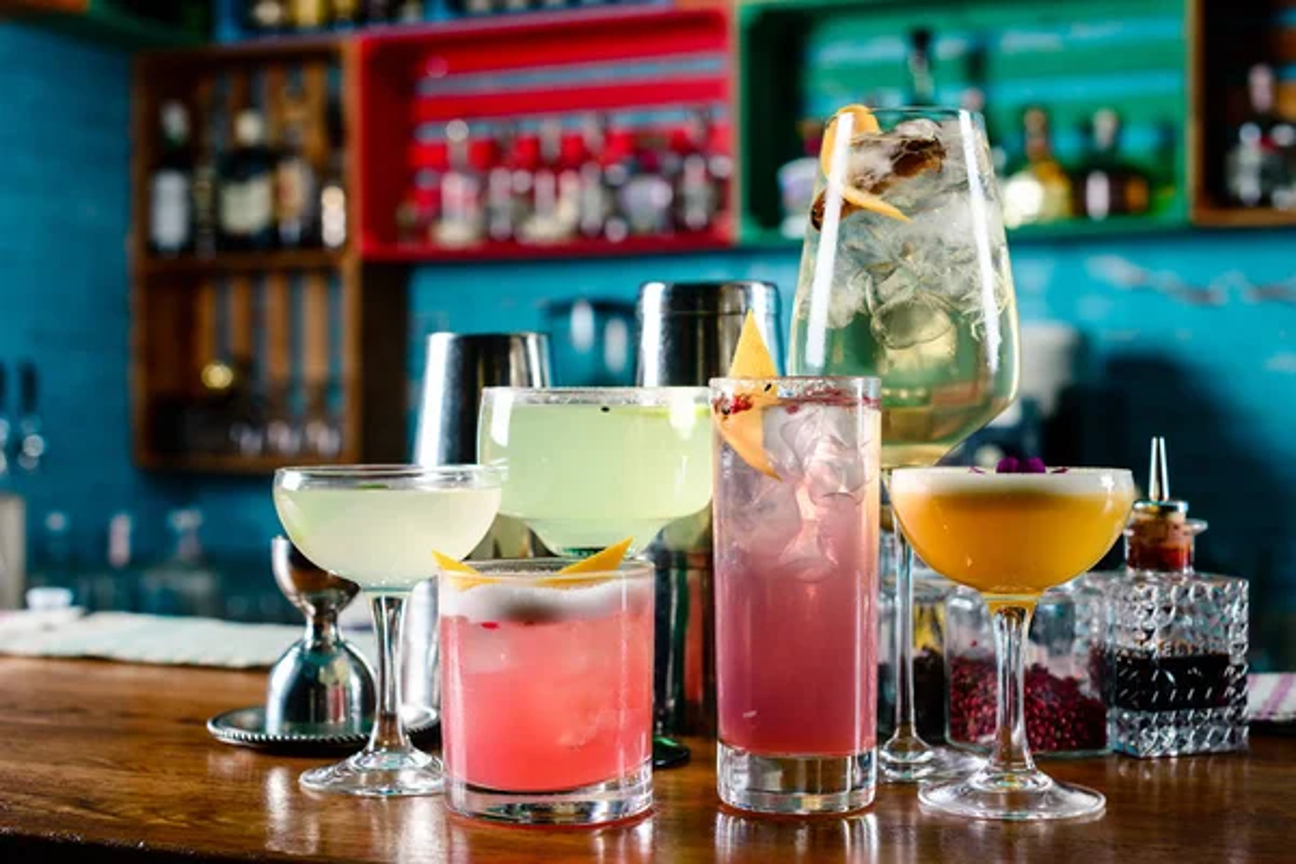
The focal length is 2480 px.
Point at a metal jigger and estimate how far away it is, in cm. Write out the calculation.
Position in the image: (318, 657)
Endpoints: (286, 538), (327, 735)
Apparent size = sqrt((327 - 286)**2 + (735 - 538)**2) = 201 px
Physical size ~ 8.4 cm
Depth = focal length * physical size / apparent size = 2480 * 8.4 / 201 = 103.6 cm
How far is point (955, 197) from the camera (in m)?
0.952
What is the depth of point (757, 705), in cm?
88.5
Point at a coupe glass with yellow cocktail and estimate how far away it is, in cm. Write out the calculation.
Position in the image: (1011, 577)
Endpoints: (1011, 474), (1011, 815)
Apparent size = 815 - 474 = 341 px
Physical size ~ 12.2 cm
Depth = focal length * physical size / apparent size = 2480 * 12.2 / 341 = 88.7 cm
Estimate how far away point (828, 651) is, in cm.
88.9
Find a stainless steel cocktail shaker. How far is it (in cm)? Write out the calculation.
Position in the image: (685, 545)
Endpoints: (677, 731), (703, 286)
Apparent size = sqrt((703 - 677)**2 + (731 - 286)**2) = 446 px
Physical size ~ 18.9 cm
Depth = focal length * physical size / apparent size = 2480 * 18.9 / 446 = 105.1 cm
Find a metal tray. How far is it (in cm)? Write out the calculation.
Position in the image: (305, 741)
Endpoints: (208, 731), (439, 729)
Apparent size = sqrt((439 - 208)**2 + (731 - 729)**2) = 231 px
Physical size ~ 9.6 cm
Depth = focal length * physical size / apparent size = 2480 * 9.6 / 231 = 103.1 cm
